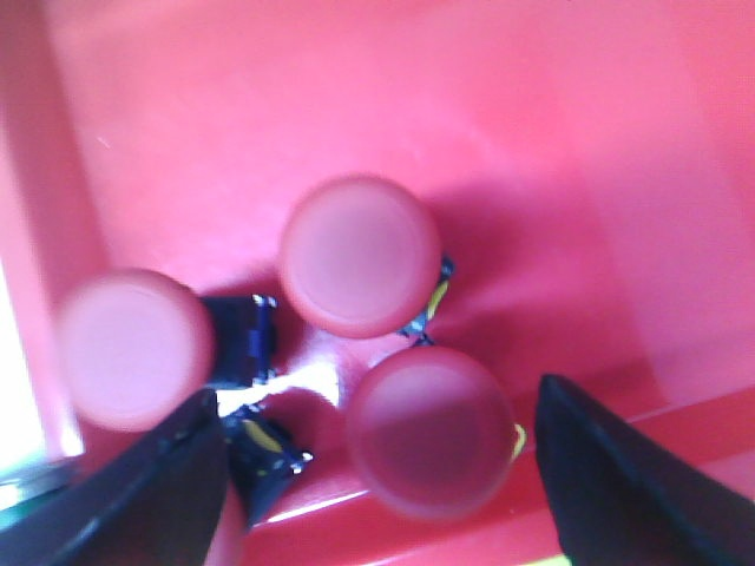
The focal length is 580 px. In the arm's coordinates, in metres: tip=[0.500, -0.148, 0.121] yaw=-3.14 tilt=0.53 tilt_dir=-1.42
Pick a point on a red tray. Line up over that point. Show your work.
Red tray: at (572, 138)
Spot straight below the gripper: (394, 421)
Offset right in the image ≈ 0.062 m
Offset up in the image ≈ 0.092 m
Image right, in the arm's axes = (cos(yaw), sin(yaw)) = (cos(-3.14), sin(-3.14)) = (-1.000, -0.002)
Image up, in the arm's axes = (-sin(yaw), cos(yaw)) = (0.002, -1.000)
Move = offset right × image right + offset up × image up = 0.062 × (-1.000, -0.002) + 0.092 × (0.002, -1.000) = (-0.062, -0.092) m
New position = tip + move = (0.500, -0.148) + (-0.062, -0.092) = (0.438, -0.240) m
Distance to move = √((-0.062)² + (-0.092)²) = 0.111 m
Lined up before the move (within 0.02 m)? 0.111 ≥ 0.02, so no
